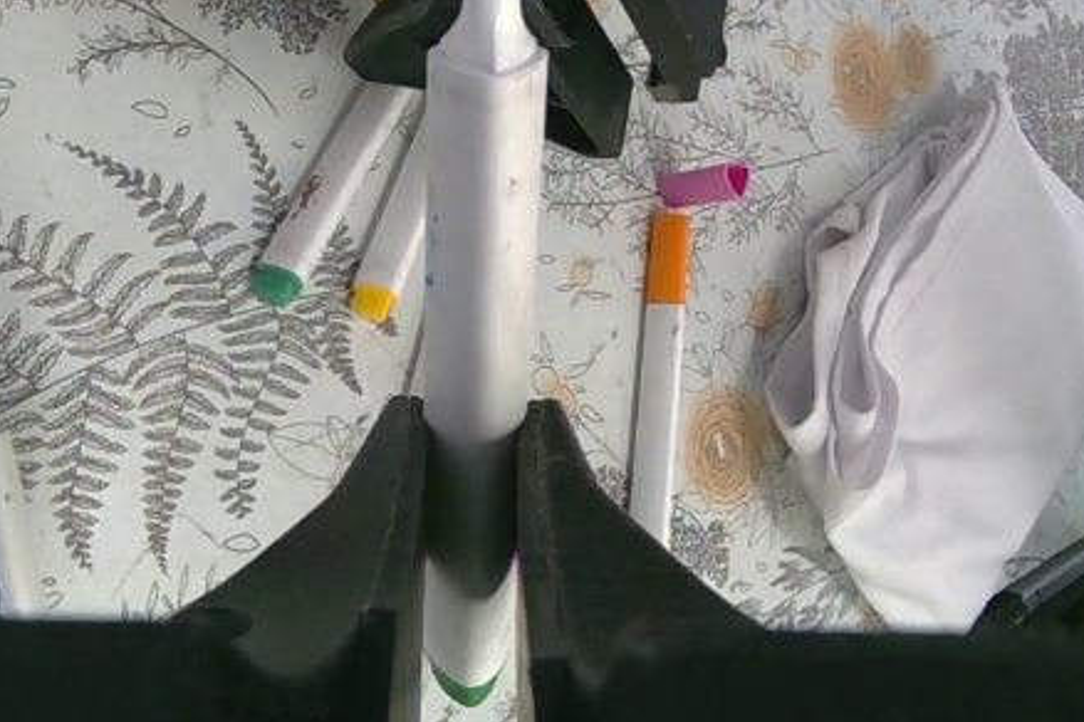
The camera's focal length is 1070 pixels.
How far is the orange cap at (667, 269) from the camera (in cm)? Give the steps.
Physical size ≈ 3.0 cm
Edge pixels: (665, 301), (673, 213)
Size in pixels = sqrt((673 - 665)^2 + (301 - 213)^2) = 88 px
Depth = focal length * physical size / size in pixels = 1070 * 3.0 / 88 = 36.5 cm
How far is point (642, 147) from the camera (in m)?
0.359
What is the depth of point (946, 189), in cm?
42.4
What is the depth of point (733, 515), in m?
0.374
